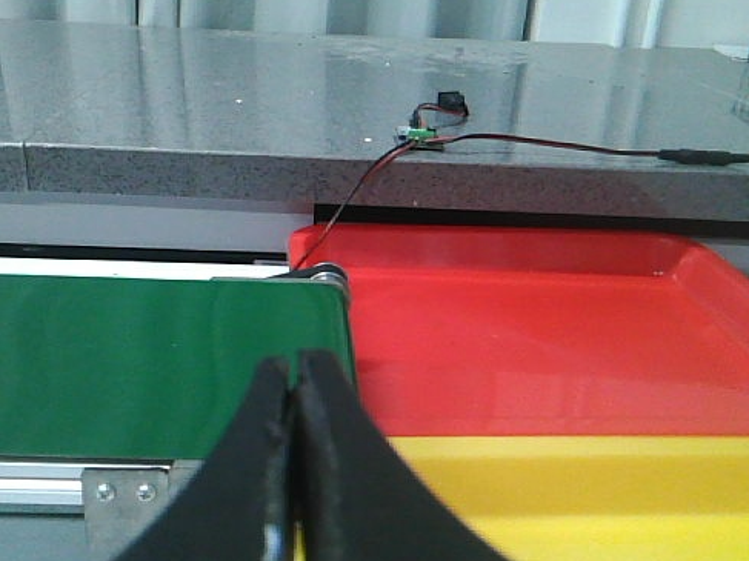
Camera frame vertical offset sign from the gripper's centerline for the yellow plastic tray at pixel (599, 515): Down
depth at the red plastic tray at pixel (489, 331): 52.2 centimeters
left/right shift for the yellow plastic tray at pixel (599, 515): Right by 14.1 centimeters
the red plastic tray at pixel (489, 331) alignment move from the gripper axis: Right by 13.2 centimeters and down by 19.3 centimeters
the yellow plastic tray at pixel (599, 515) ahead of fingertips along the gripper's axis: 18.9 centimeters
